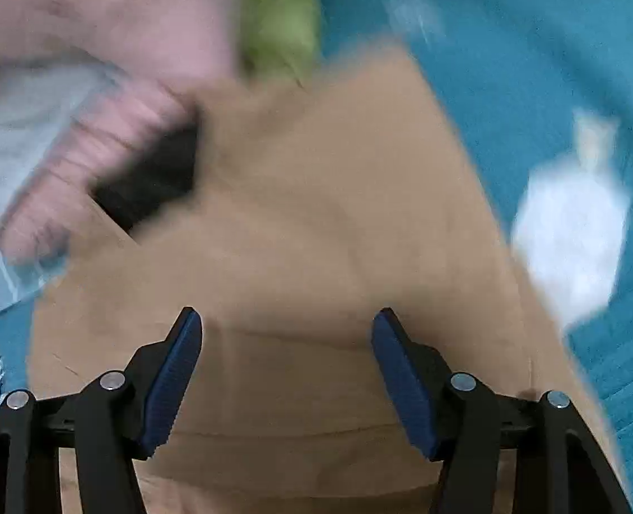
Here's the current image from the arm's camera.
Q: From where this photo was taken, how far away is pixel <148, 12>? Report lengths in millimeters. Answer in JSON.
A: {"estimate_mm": 210}
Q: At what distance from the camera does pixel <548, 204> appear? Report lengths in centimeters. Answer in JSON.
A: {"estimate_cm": 16.3}
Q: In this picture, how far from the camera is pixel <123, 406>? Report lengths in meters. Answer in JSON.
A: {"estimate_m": 0.068}
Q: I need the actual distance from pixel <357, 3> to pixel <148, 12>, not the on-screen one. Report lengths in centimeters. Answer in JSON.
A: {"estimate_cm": 28.1}
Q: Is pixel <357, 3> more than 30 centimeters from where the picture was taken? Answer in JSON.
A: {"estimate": true}
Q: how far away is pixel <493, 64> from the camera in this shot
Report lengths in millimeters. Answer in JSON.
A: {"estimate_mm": 220}
